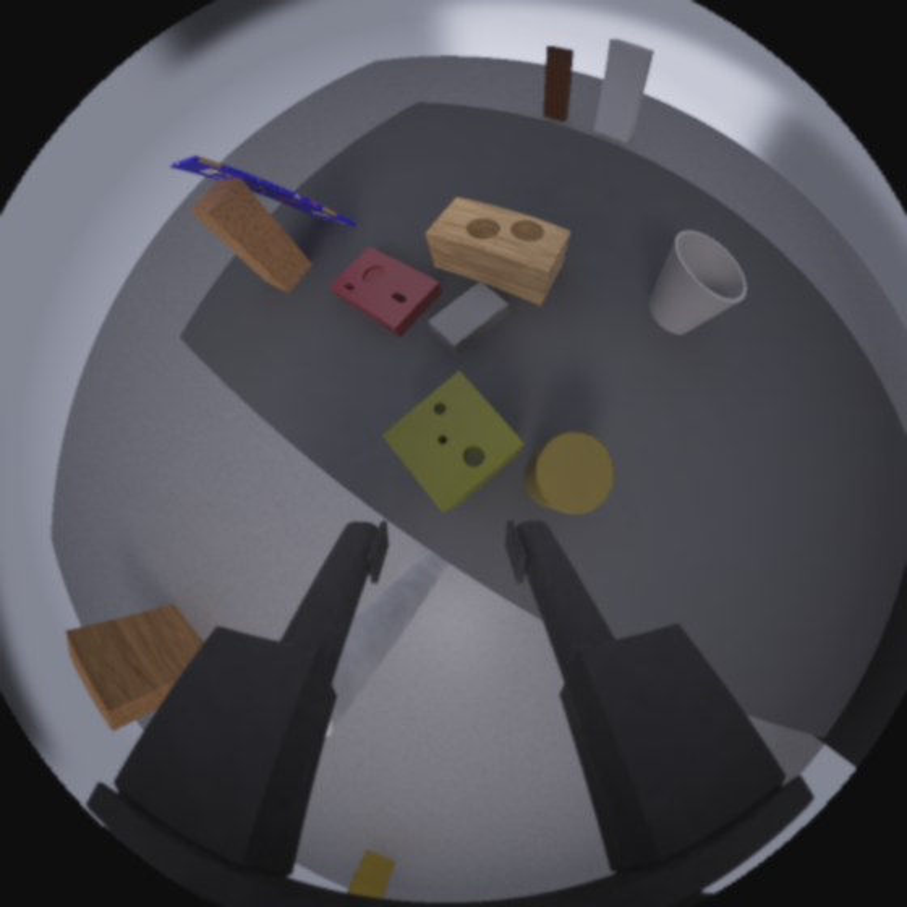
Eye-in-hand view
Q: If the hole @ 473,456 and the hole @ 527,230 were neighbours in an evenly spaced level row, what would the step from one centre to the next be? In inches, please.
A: 8.4 inches
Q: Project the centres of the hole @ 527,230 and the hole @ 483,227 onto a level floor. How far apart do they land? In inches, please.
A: 1.6 inches
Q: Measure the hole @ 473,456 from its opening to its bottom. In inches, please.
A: 0.4 inches
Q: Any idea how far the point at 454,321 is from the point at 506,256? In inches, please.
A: 2.9 inches
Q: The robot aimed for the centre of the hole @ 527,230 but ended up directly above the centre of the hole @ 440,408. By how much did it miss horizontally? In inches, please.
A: 7.5 inches
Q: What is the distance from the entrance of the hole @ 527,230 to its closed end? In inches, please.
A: 0.7 inches
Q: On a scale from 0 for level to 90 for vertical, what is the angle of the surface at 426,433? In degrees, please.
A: 0°
